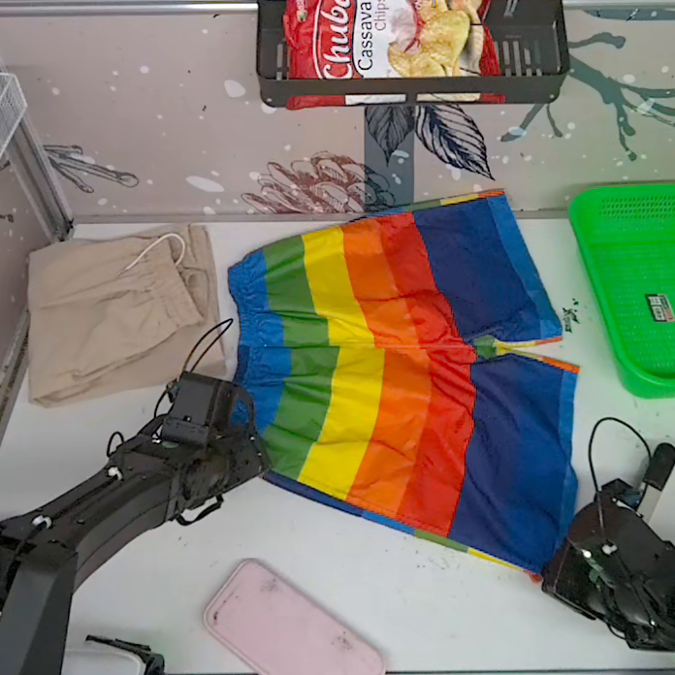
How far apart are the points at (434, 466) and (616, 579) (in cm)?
31.4
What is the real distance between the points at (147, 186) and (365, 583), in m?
0.762
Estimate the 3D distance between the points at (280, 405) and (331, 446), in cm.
9.3
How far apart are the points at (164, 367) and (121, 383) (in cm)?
6.4
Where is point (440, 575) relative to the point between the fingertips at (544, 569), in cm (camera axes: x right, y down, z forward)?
-12.3, 1.0, 0.6
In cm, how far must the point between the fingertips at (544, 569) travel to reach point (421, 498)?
16.7
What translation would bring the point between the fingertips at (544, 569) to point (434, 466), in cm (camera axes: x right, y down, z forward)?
-12.1, -9.8, 9.5
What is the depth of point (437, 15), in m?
0.892
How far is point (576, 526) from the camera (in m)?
0.676
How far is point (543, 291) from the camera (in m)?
1.127
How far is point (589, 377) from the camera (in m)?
1.029
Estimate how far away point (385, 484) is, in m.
0.900
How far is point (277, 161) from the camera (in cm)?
121.7
